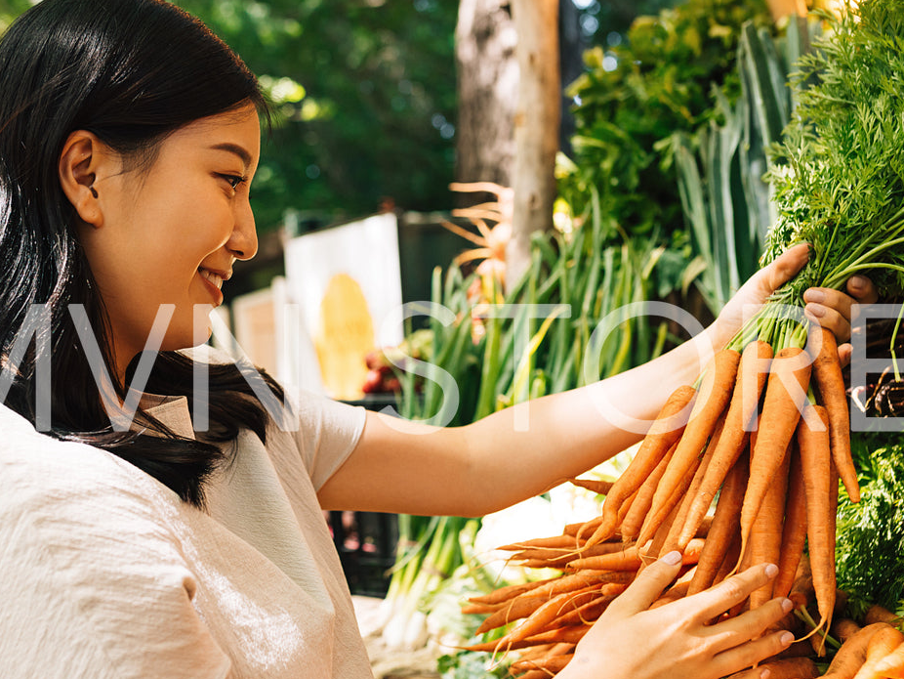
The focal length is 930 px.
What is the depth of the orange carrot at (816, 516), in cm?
99.7
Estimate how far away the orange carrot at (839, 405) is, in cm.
102.2
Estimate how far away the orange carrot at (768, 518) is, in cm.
101.5
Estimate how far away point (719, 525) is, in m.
1.05
